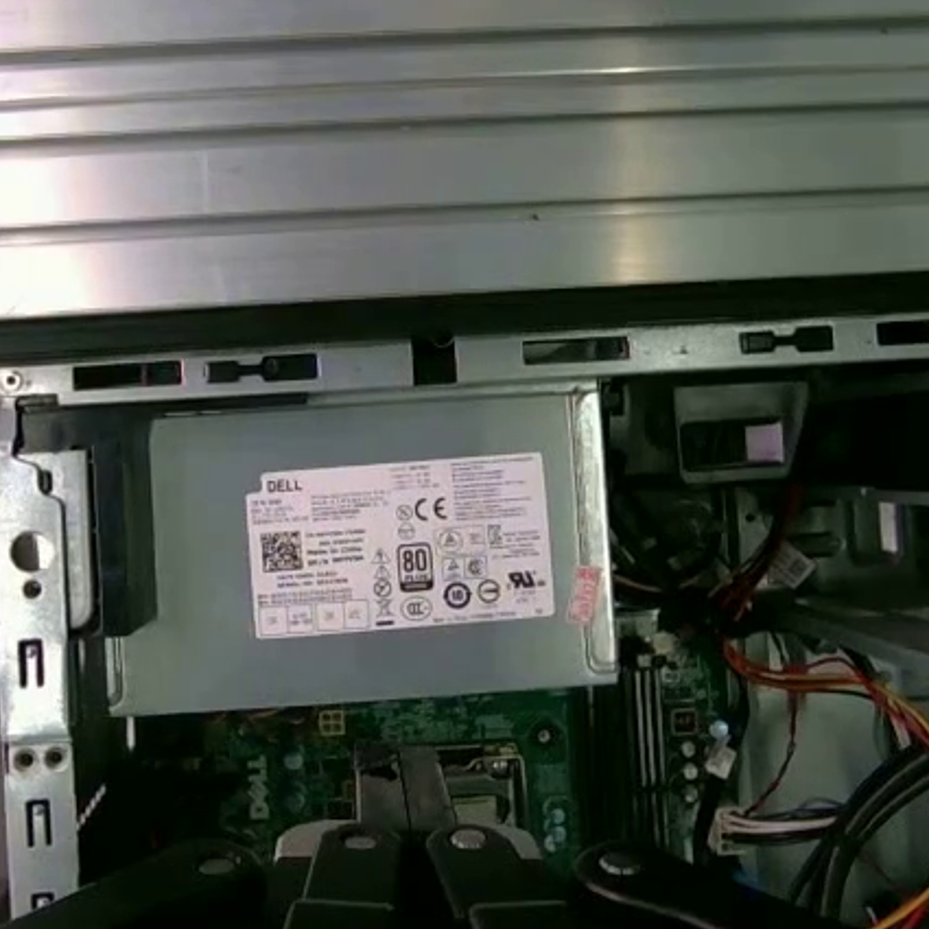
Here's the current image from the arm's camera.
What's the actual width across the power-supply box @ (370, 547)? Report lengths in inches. About 3.0 in.
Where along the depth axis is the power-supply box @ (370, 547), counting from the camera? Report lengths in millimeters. About 223 mm.
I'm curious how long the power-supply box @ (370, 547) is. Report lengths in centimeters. About 10.9 cm.
